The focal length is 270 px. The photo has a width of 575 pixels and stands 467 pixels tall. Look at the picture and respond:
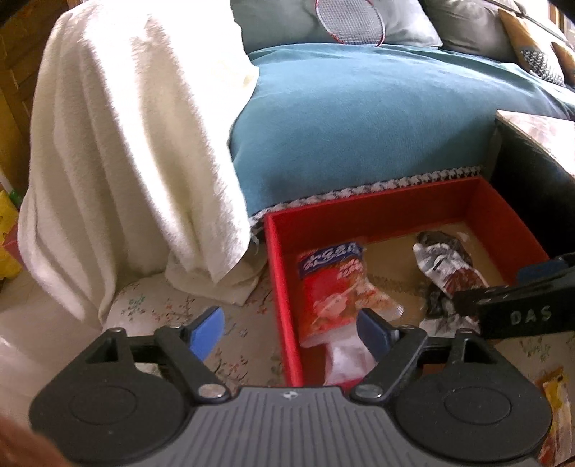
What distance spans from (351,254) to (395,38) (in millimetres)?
767

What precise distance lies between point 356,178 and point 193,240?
0.571 ft

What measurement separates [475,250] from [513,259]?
0.182 ft

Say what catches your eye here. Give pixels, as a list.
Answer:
- yellow snack packet (555, 402)

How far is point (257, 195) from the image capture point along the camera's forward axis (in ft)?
0.843

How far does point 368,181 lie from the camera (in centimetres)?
26.8

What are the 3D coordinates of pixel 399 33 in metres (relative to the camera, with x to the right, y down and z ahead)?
(0.338, -0.665, 0.569)

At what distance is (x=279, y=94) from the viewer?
27.9cm

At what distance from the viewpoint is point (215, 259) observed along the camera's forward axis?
24.1 cm

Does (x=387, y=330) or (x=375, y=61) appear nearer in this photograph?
(x=387, y=330)

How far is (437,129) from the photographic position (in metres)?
0.251

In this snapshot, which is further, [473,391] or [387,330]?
[387,330]

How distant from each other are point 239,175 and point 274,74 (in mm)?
243

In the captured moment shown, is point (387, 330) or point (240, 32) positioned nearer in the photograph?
point (387, 330)

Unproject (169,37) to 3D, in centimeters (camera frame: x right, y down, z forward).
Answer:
(-9.1, -16.1, 14.0)

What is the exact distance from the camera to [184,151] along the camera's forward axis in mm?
203

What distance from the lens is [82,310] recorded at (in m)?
0.330

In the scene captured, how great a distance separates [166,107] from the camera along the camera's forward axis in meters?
0.177
